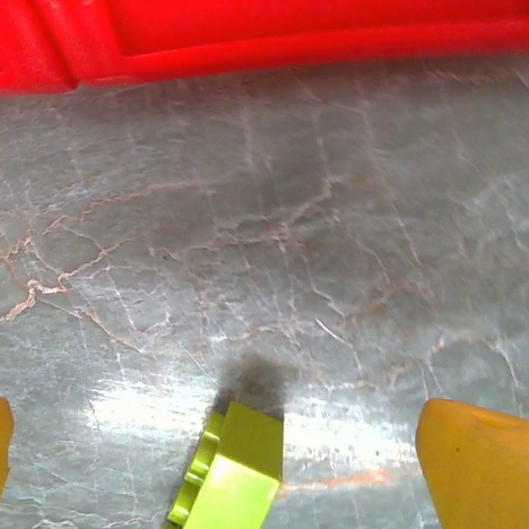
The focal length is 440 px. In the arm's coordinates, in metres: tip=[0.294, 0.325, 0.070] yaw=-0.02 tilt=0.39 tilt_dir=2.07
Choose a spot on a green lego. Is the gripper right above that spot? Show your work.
Green lego: pixel (234, 477)
Where the gripper would land: (248, 343)
Gap right in the picture ≈ 0.001 m
Gap up in the picture ≈ -0.027 m
Picture right, in the arm's axes = (cos(yaw), sin(yaw)) = (cos(-0.02), sin(-0.02)) = (1.000, -0.020)
Picture up, in the arm's axes = (-sin(yaw), cos(yaw)) = (0.020, 1.000)
Move = gap right · picture right + gap up · picture up = 0.001 · (1.000, -0.020) + (-0.027) · (0.020, 1.000) = (0.000, -0.027) m
Goal = tip + move = (0.294, 0.325) + (0.000, -0.027) = (0.294, 0.298) m
Length of the move = √(0.000² + (-0.027)²) = 0.027 m
Lined up (within 0.02 m)? 0.027 ≥ 0.02, so no
